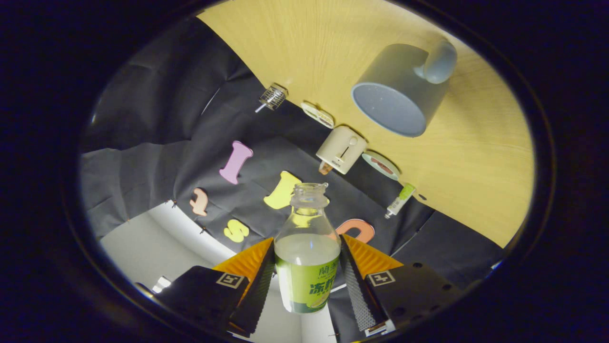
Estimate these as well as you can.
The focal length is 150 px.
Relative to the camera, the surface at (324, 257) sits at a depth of 9.7 centimetres.
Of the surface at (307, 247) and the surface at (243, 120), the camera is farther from the surface at (243, 120).
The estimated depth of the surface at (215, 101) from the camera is 79.0 centimetres.
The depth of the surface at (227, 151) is 87.9 centimetres.
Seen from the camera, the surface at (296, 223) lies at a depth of 11.3 centimetres.
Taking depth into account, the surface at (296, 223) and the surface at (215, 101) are 111.3 centimetres apart.
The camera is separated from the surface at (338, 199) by 86.3 centimetres.
